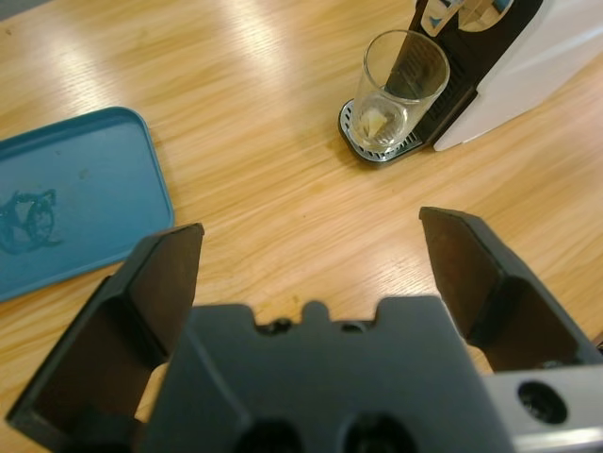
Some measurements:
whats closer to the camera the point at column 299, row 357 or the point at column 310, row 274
point at column 299, row 357
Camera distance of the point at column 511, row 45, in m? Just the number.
0.192
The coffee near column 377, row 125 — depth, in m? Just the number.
0.262
